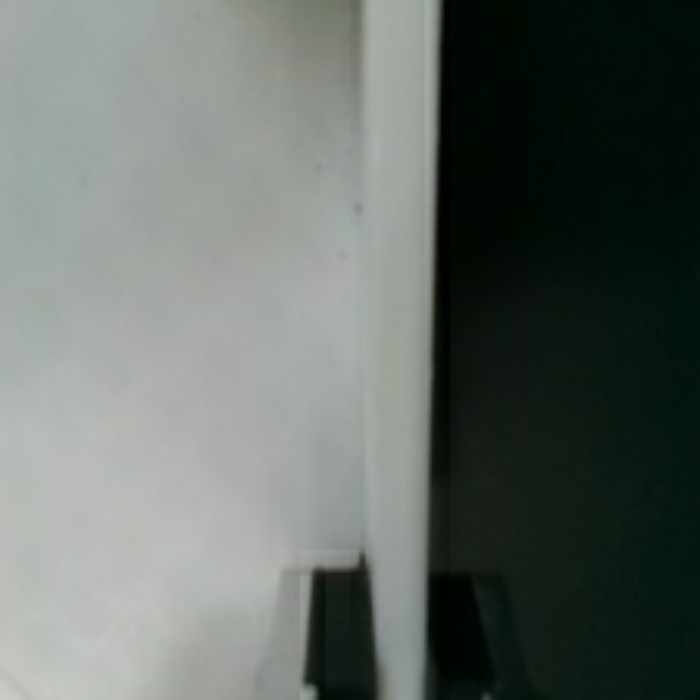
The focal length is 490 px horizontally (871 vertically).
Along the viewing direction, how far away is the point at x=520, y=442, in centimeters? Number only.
9.7
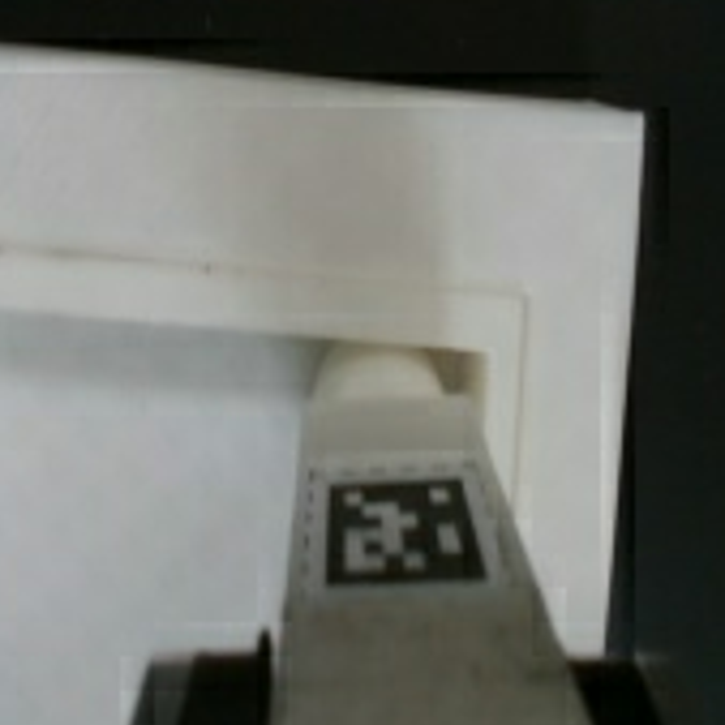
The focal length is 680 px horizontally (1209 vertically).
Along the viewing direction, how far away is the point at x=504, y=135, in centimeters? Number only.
12.5
